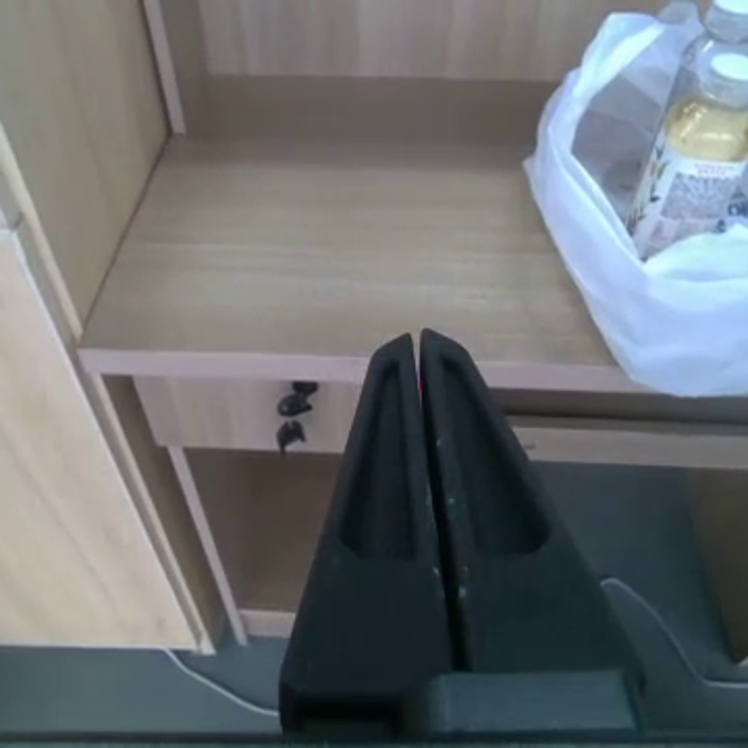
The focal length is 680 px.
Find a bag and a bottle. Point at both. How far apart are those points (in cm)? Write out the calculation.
Bag: pixel (703, 310), depth ≈ 41.3 cm
Bottle: pixel (707, 142), depth ≈ 44.7 cm
Difference across the image ≈ 11.7 cm
Depth difference = 44.7 - 41.3 = 3.4 cm
Total distance = √(difference across the image² + depth difference²) = √(11.7² + 3.4²) = 12.2 cm
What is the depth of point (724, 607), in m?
0.958
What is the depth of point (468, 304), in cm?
51.6
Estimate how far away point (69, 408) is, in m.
0.523
